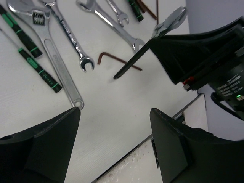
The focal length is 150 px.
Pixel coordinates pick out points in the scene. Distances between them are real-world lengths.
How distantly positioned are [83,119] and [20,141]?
11.12 inches

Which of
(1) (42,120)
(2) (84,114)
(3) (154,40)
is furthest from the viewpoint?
(2) (84,114)

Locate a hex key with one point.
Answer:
[114, 57]

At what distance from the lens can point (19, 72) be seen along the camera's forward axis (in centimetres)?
26.0

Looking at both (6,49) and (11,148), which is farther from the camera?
(6,49)

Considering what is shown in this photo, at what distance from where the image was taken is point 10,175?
0.198 ft

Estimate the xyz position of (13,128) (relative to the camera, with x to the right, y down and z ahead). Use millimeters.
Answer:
(-190, 62, 262)

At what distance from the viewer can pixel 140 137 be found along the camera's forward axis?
0.460 metres

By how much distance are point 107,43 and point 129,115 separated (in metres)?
0.202

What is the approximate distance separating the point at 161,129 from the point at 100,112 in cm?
26.5

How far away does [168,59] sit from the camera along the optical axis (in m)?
0.222

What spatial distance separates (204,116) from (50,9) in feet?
2.437

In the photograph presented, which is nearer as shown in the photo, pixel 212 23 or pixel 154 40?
pixel 154 40

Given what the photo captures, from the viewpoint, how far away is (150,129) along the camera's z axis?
48.5 cm

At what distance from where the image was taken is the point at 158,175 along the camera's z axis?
53.3 centimetres

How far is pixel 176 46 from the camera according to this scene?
20.5 centimetres

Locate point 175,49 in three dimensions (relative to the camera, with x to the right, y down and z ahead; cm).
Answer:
(7.7, -6.3, 20.7)

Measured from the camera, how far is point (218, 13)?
1.757ft
